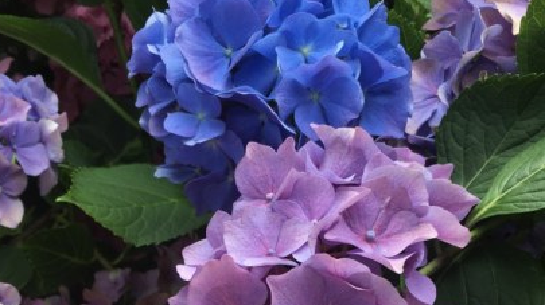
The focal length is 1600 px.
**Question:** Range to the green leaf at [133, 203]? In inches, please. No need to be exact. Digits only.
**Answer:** 36

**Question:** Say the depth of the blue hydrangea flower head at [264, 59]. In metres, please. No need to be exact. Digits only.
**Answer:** 0.82

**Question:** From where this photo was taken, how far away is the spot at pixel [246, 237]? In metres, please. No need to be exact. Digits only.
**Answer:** 0.75

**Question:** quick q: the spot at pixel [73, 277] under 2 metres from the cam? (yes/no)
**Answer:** Yes

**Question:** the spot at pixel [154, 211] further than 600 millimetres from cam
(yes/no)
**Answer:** Yes

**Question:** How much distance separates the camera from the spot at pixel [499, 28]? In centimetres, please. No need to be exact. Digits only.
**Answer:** 87

